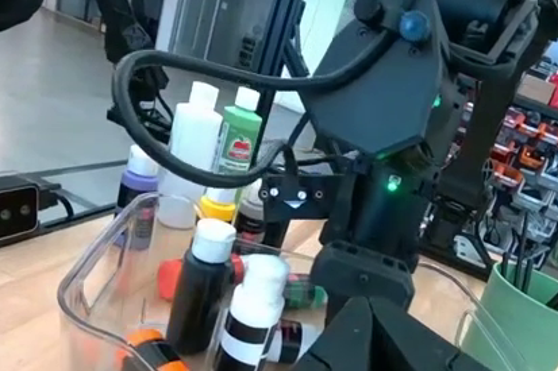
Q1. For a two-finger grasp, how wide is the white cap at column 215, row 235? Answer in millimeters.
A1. The white cap at column 215, row 235: about 26 millimeters.

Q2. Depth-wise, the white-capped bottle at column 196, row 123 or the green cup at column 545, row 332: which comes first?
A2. I'd say the green cup.

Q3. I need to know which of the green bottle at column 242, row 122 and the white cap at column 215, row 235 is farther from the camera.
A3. Farther: the green bottle

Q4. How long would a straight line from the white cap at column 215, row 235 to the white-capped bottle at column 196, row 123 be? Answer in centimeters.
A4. About 21.3 centimeters, straight-line.

